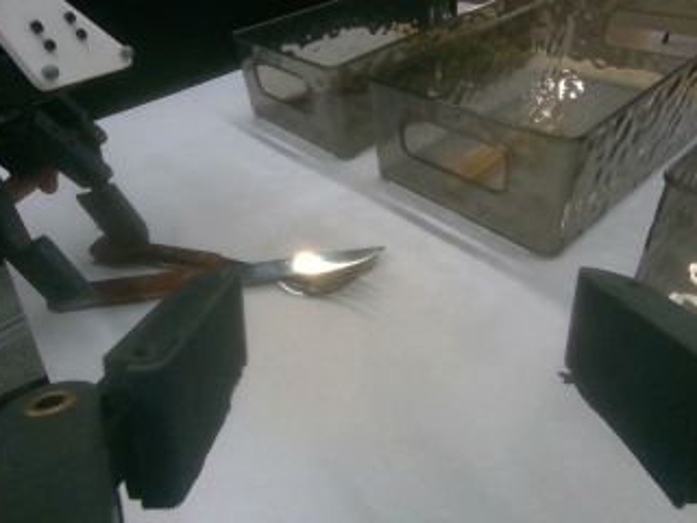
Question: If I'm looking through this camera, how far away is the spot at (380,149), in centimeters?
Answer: Around 34.1 cm.

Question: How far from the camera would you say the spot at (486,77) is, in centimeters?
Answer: Roughly 39.3 cm.

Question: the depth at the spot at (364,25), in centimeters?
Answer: Around 51.5 cm.

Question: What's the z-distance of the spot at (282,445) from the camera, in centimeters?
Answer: 20.6 cm from the camera.

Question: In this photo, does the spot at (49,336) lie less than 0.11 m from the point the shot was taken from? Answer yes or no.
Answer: no

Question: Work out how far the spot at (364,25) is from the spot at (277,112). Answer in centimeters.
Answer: Roughly 17.1 cm in a straight line.

